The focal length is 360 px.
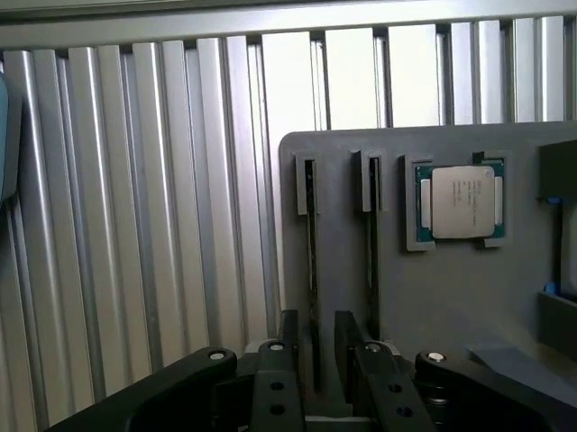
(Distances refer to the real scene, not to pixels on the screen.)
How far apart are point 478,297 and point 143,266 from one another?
0.22 m

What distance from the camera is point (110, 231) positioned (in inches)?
9.04

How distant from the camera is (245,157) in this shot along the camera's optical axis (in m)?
0.23

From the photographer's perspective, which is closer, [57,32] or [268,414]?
[268,414]

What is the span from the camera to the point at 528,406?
2.98 inches

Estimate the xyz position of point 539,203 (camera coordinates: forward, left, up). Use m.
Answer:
(0.222, -0.159, 0.010)

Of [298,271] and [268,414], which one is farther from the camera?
[298,271]

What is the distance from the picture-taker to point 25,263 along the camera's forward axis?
9.06 inches

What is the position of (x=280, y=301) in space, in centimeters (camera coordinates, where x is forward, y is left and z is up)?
(23.0, 0.4, -5.3)

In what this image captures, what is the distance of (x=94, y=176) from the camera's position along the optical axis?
8.94 inches

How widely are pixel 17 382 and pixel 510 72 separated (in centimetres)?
38.2

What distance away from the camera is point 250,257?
0.757ft

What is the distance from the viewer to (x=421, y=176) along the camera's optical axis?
208 millimetres

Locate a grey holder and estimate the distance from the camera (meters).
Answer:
(451, 307), 0.226 meters

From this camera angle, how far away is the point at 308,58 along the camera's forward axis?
0.731ft

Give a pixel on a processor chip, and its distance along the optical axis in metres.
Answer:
[460,202], 0.207 metres

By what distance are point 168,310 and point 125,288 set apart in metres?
0.03

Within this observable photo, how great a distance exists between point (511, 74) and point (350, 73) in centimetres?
10.4
